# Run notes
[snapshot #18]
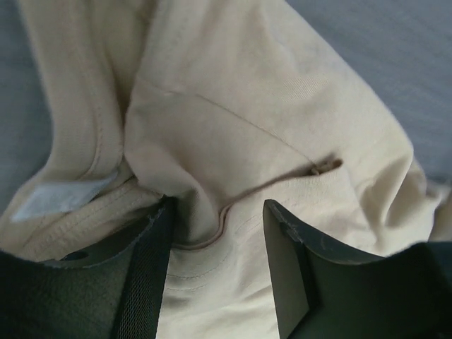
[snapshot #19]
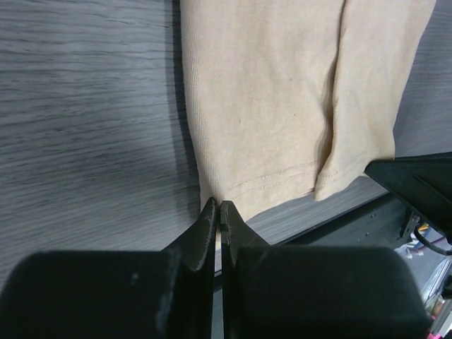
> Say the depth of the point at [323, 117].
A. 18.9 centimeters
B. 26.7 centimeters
A
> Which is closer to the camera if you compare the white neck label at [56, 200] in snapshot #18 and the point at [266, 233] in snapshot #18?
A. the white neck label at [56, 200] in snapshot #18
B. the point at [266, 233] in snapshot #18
A
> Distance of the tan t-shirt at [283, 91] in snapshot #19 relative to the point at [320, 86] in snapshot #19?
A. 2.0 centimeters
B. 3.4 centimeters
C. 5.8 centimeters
B
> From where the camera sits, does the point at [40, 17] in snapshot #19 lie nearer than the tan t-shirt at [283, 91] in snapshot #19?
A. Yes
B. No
A
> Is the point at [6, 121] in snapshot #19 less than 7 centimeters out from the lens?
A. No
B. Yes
A
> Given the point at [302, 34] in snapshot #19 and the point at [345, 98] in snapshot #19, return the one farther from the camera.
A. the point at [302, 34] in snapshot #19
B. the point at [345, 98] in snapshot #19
B
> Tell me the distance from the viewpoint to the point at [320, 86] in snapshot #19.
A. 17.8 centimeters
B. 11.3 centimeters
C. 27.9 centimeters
A
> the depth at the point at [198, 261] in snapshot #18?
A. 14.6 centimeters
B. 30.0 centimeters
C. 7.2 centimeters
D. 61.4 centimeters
A
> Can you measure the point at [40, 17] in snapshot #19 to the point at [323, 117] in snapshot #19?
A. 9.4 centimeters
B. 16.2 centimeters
B
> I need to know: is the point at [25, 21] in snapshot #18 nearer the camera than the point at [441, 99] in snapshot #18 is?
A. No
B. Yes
B
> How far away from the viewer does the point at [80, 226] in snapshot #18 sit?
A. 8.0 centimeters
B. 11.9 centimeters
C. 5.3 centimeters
B
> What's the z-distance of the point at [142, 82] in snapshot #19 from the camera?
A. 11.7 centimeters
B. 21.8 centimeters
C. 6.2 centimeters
A
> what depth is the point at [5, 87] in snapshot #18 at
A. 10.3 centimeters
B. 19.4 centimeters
A
